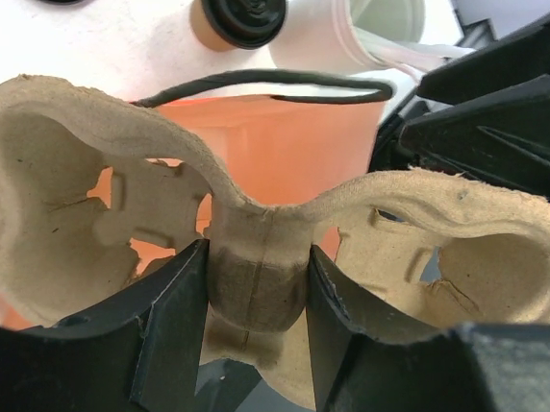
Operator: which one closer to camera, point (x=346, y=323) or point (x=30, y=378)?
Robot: point (x=30, y=378)
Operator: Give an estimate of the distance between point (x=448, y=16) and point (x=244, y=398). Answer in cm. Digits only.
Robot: 69.7
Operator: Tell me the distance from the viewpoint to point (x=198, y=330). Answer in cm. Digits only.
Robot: 11.5
